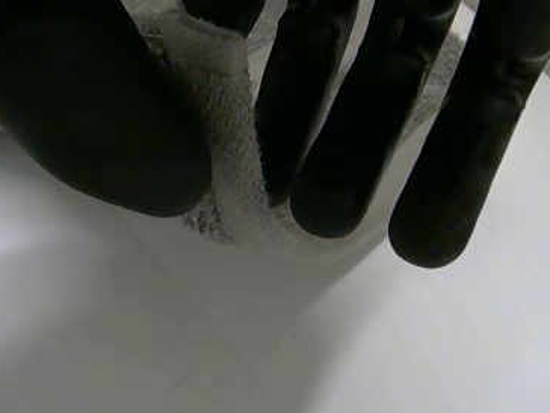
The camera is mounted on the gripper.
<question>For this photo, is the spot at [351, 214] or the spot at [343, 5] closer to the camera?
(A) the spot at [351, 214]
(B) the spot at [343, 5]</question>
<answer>A</answer>
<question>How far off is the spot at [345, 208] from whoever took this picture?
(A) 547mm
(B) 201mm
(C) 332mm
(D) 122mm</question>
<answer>D</answer>
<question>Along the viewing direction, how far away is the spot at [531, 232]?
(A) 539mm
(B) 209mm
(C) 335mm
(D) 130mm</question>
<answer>C</answer>
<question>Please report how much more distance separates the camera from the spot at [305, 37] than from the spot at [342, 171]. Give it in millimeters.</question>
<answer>20mm</answer>
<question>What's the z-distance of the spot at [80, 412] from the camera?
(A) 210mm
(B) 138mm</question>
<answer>B</answer>
